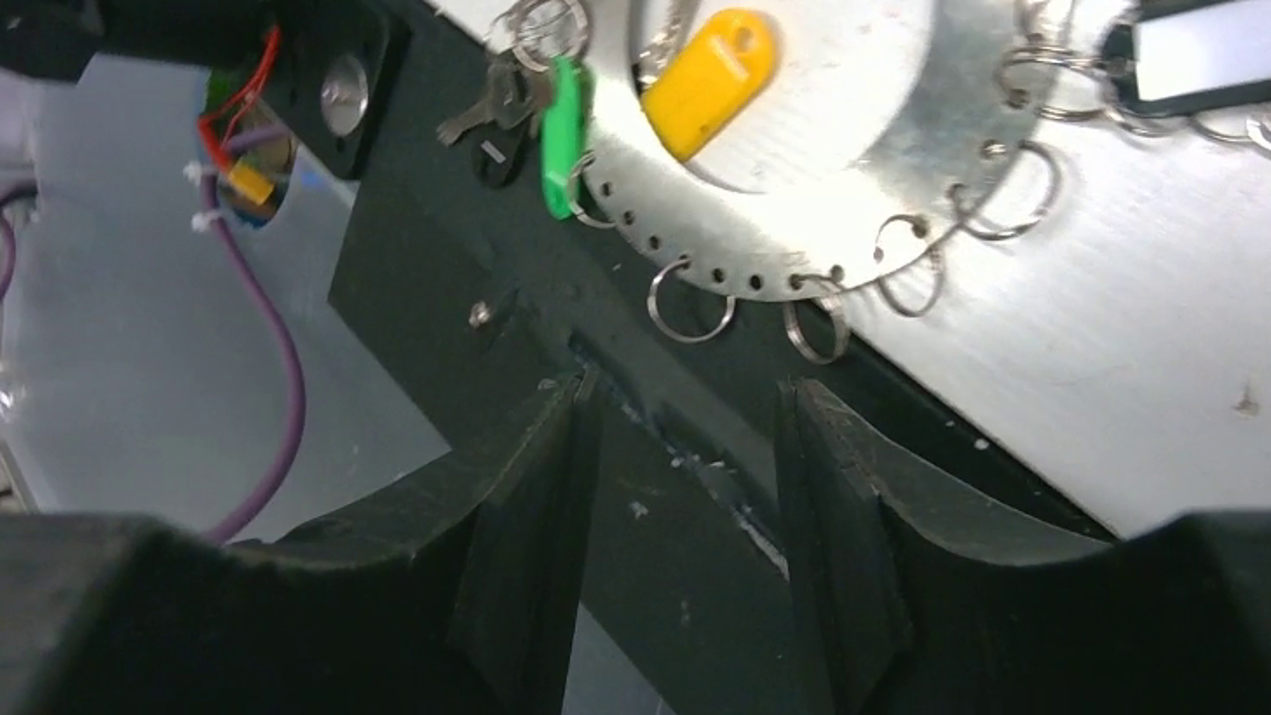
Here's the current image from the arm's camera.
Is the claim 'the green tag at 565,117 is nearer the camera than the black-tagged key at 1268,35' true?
no

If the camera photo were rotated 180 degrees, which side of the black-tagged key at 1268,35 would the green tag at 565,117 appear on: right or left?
right

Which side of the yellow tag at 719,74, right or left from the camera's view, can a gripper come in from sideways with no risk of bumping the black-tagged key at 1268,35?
left

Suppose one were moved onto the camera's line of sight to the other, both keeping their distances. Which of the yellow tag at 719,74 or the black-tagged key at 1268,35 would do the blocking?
the black-tagged key

